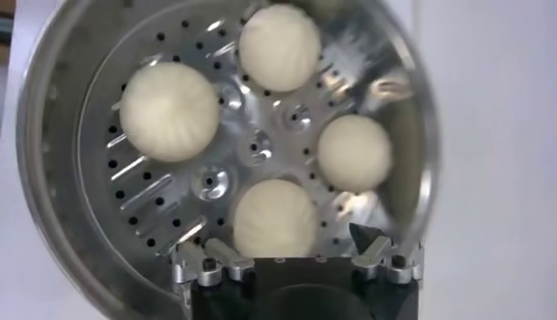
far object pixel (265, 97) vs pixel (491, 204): pixel (491, 204)
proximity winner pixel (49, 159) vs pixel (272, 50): pixel (49, 159)
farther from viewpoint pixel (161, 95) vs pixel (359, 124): pixel (359, 124)
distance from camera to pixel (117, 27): 21.8 centimeters
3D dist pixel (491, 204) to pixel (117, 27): 45.3 centimeters
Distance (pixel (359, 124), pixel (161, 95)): 16.5 centimeters
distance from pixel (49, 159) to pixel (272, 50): 16.9 centimeters
